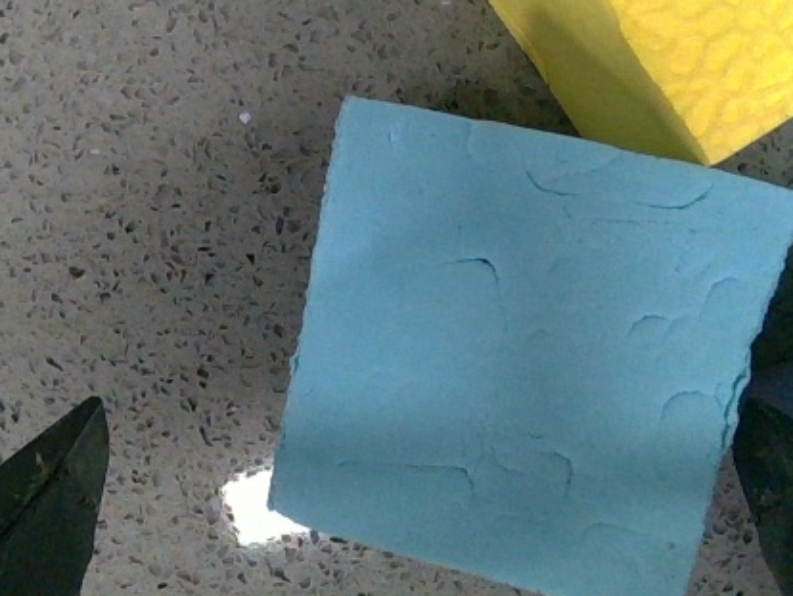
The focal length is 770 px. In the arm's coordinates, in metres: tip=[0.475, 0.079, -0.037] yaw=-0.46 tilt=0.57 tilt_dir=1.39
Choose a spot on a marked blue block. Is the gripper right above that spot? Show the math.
Marked blue block: pixel (537, 303)
Spot straight below the gripper: (404, 413)
Offset right in the picture ≈ 0.017 m
Offset up in the picture ≈ 0.015 m
Picture right, in the arm's axes = (cos(yaw), sin(yaw)) = (cos(-0.46), sin(-0.46)) = (0.896, -0.444)
Picture up, in the arm's axes = (-sin(yaw), cos(yaw)) = (0.444, 0.896)
Move = offset right · picture right + offset up · picture up = 0.017 · (0.896, -0.444) + 0.015 · (0.444, 0.896) = (0.022, 0.006) m
Target = tip + move = (0.475, 0.079) + (0.022, 0.006) = (0.497, 0.085) m
Length of the move = √(0.022² + 0.006²) = 0.023 m
Lined up (within 0.02 m)? 0.023 ≥ 0.02, so no
